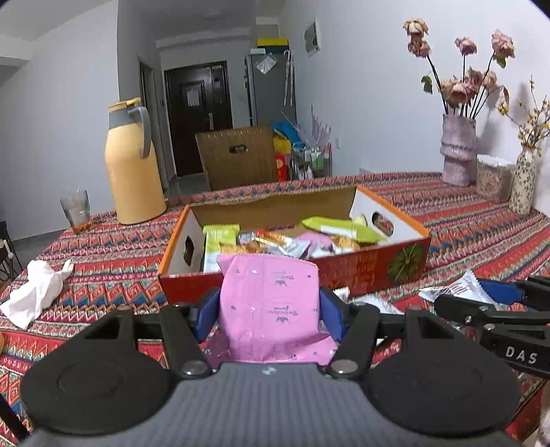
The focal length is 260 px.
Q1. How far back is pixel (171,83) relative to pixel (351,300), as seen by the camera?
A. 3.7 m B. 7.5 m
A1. A

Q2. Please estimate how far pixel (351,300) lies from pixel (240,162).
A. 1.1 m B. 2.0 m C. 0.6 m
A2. A

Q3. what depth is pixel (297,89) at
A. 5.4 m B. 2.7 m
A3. B

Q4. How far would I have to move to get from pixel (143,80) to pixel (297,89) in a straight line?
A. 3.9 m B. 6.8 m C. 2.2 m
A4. C

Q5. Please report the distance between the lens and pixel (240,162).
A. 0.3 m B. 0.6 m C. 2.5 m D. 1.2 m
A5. D

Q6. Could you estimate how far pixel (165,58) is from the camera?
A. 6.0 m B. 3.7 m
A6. B

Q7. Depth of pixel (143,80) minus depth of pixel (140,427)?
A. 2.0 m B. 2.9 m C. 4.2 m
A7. B

